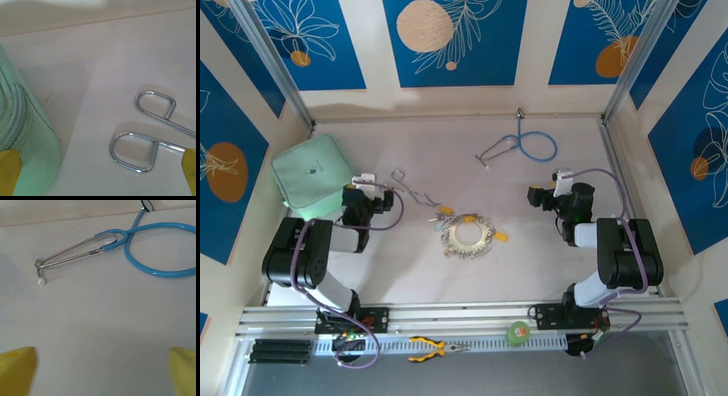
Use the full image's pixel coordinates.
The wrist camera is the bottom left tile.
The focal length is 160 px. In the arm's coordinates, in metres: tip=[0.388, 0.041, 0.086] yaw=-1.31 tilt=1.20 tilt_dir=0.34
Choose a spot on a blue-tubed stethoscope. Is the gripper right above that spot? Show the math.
Blue-tubed stethoscope: at (170, 274)
Where the gripper would land: (118, 386)
Gap right in the image: about 0.080 m
Gap up in the image: about 0.132 m
Image right, in the arm's axes = (cos(yaw), sin(yaw)) = (cos(-1.31), sin(-1.31)) = (0.258, -0.966)
Image up, in the arm's axes = (-sin(yaw), cos(yaw)) = (0.966, 0.258)
Move = gap right * image right + gap up * image up = 0.080 * (0.258, -0.966) + 0.132 * (0.966, 0.258) = (0.148, -0.043) m
Target = tip + move = (0.388, 0.041) + (0.148, -0.043) = (0.536, -0.002) m
Length of the move = sqrt(0.148^2 + (-0.043)^2) = 0.154 m
Lined up (within 0.02 m)? 0.154 >= 0.02, so no
